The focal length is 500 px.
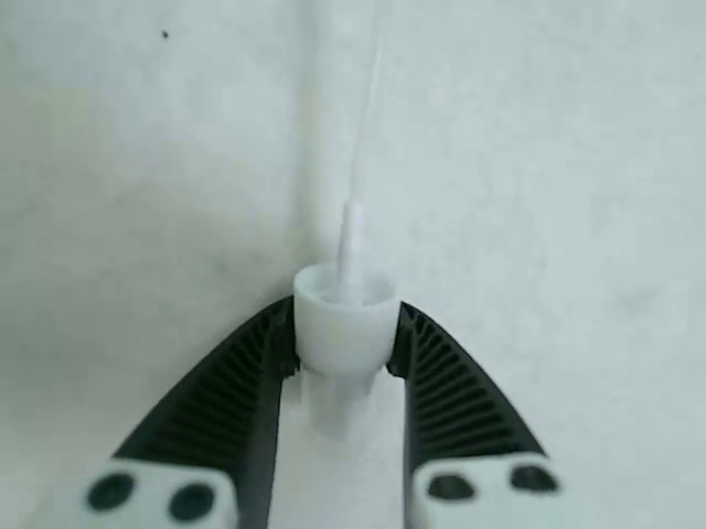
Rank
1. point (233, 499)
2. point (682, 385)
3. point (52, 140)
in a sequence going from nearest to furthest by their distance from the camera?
point (233, 499)
point (52, 140)
point (682, 385)

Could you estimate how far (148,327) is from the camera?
0.12 metres

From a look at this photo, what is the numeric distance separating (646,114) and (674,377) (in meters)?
0.08

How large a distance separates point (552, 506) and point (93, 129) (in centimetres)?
11.5

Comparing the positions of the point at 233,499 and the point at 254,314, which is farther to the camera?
the point at 254,314

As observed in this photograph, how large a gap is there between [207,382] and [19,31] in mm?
82

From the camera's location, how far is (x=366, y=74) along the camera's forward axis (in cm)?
11.6

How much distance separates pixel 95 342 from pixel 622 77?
0.15 metres

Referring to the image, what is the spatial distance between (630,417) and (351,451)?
0.282ft

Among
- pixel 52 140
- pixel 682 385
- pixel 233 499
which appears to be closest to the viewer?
pixel 233 499

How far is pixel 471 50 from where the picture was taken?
4.67 inches

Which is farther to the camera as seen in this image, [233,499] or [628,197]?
[628,197]

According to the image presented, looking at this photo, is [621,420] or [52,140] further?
[621,420]

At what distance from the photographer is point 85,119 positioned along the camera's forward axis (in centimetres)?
11.0

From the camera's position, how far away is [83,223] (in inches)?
4.56

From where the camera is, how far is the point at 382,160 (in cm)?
12.2

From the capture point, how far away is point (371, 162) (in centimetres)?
12.2

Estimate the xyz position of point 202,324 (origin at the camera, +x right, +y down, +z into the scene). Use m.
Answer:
(-0.040, 0.015, 0.125)

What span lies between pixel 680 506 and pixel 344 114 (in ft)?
0.56

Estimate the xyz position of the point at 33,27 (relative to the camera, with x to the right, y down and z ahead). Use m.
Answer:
(-0.069, -0.050, 0.103)

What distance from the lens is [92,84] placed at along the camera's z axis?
108 millimetres

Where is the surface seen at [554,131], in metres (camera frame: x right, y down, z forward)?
(0.049, -0.034, 0.126)

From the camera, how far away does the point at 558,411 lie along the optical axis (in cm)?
14.9
